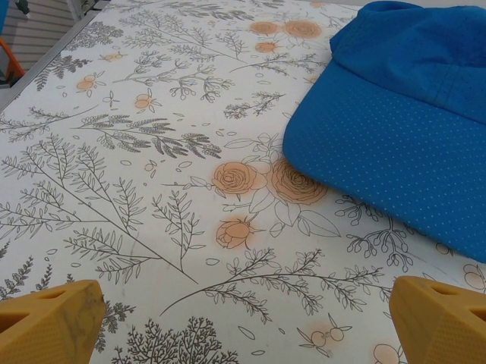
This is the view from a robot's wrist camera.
What's the distance from the claw tips to the cloth at (149, 185)? Around 11.8 cm, I'd say.
